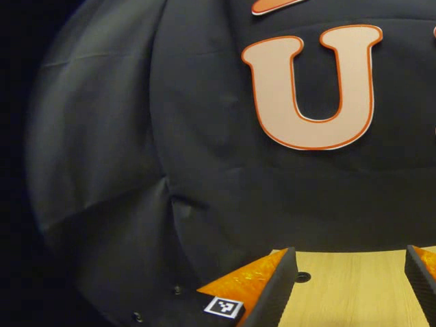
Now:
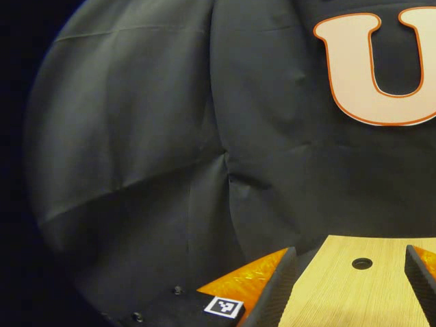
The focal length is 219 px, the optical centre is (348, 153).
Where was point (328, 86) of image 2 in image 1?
[255, 112]
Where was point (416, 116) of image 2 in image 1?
[337, 141]
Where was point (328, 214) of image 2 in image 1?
[266, 231]
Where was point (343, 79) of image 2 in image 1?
[267, 105]
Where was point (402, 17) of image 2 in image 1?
[323, 38]
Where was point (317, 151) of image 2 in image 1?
[249, 173]
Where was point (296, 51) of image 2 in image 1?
[230, 75]
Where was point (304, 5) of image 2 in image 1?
[238, 27]
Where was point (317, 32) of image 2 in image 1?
[244, 57]
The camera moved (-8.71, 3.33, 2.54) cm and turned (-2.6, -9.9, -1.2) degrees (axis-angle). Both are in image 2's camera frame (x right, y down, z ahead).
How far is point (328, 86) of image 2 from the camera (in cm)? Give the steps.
Match in image 1: (255, 112)
Lens distortion: too large to triangulate
Depth by eye ≈ 47.9 cm
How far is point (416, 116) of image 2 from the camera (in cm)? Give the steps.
Match in image 1: (337, 141)
Lens distortion: too large to triangulate
Depth by eye ≈ 45.0 cm
